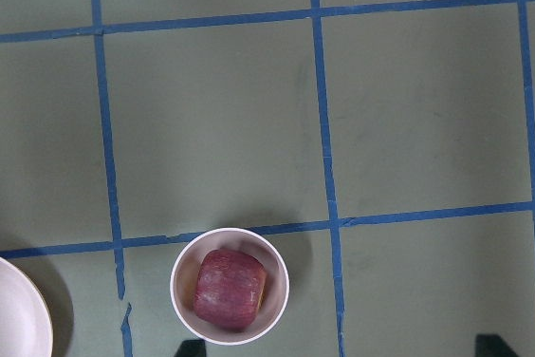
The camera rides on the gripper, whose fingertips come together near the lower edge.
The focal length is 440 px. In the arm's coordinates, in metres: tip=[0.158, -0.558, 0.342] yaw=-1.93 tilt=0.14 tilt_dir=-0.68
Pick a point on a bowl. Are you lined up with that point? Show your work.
Bowl: at (239, 239)
Where the gripper would land: (306, 247)
Offset right in the picture: about -0.072 m
Offset up in the picture: about 0.013 m
Picture right, in the arm's axes = (cos(yaw), sin(yaw)) = (cos(-1.93), sin(-1.93)) = (-0.352, -0.936)
Picture up, in the arm's axes = (-sin(yaw), cos(yaw)) = (0.936, -0.352)
Move = offset right * picture right + offset up * picture up = -0.072 * (-0.352, -0.936) + 0.013 * (0.936, -0.352) = (0.038, 0.063) m
Target = tip + move = (0.158, -0.558) + (0.038, 0.063) = (0.196, -0.495) m
Length of the move = sqrt(0.038^2 + 0.063^2) = 0.074 m
Lined up (within 0.02 m)? 0.074 >= 0.02, so no
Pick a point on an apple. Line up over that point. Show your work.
Apple: at (230, 282)
Where the gripper would land: (306, 247)
Offset right in the picture: about -0.078 m
Offset up in the picture: about -0.027 m
Picture right, in the arm's axes = (cos(yaw), sin(yaw)) = (cos(-1.93), sin(-1.93)) = (-0.352, -0.936)
Picture up, in the arm's axes = (-sin(yaw), cos(yaw)) = (0.936, -0.352)
Move = offset right * picture right + offset up * picture up = -0.078 * (-0.352, -0.936) + (-0.027) * (0.936, -0.352) = (0.002, 0.083) m
Target = tip + move = (0.158, -0.558) + (0.002, 0.083) = (0.160, -0.475) m
Length of the move = sqrt(0.002^2 + 0.083^2) = 0.083 m
Already lined up (within 0.02 m)? 0.083 >= 0.02, so no
